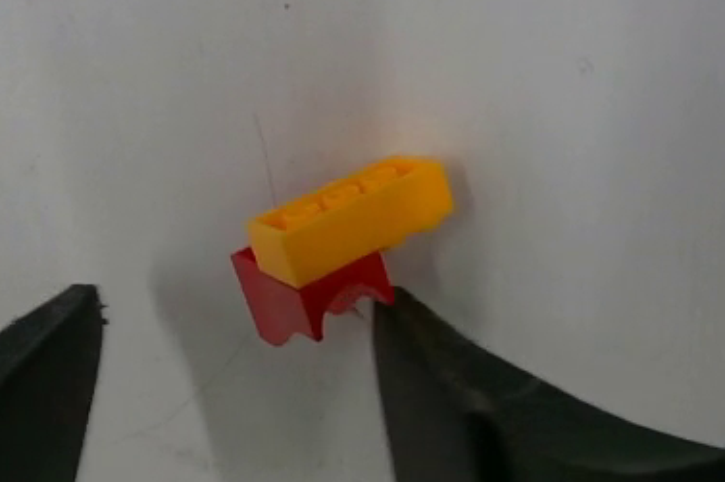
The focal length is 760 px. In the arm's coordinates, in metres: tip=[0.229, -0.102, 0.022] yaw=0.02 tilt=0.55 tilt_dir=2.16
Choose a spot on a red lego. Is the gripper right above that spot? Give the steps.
Red lego: pixel (283, 310)
Spot straight below the gripper: (235, 296)
Offset right in the image ≈ 0.013 m
Offset up in the image ≈ 0.006 m
Image right, in the arm's axes = (cos(yaw), sin(yaw)) = (cos(0.02), sin(0.02)) = (1.000, 0.020)
Image up, in the arm's axes = (-sin(yaw), cos(yaw)) = (-0.020, 1.000)
Move = offset right × image right + offset up × image up = 0.013 × (1.000, 0.020) + 0.006 × (-0.020, 1.000) = (0.013, 0.006) m
New position = tip + move = (0.229, -0.102) + (0.013, 0.006) = (0.242, -0.096) m
Distance to move = √(0.013² + 0.006²) = 0.014 m
Lined up (within 0.02 m)? 0.014 < 0.02, so yes
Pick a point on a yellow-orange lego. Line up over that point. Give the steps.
Yellow-orange lego: pixel (356, 217)
Spot straight below the gripper: (235, 296)
Offset right in the image ≈ 0.025 m
Offset up in the image ≈ 0.024 m
Image right, in the arm's axes = (cos(yaw), sin(yaw)) = (cos(0.02), sin(0.02)) = (1.000, 0.020)
Image up, in the arm's axes = (-sin(yaw), cos(yaw)) = (-0.020, 1.000)
Move = offset right × image right + offset up × image up = 0.025 × (1.000, 0.020) + 0.024 × (-0.020, 1.000) = (0.025, 0.025) m
New position = tip + move = (0.229, -0.102) + (0.025, 0.025) = (0.254, -0.077) m
Distance to move = √(0.025² + 0.025²) = 0.035 m
Lined up before moving (within 0.02 m)? 0.035 ≥ 0.02, so no
